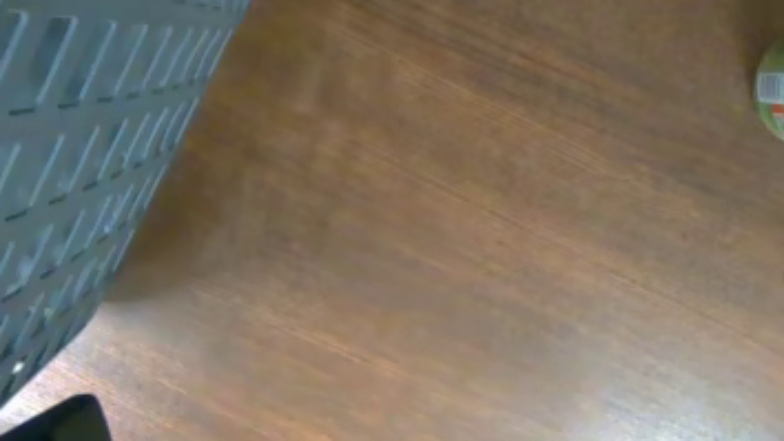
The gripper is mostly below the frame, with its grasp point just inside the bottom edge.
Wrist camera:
The left/right displacement of the basket at pixel (5, 109) relative to the tool tip is eleven centimetres left.
Counting only the direction the gripper points, the basket at pixel (5, 109) is ahead of the jaw tips by nine centimetres.
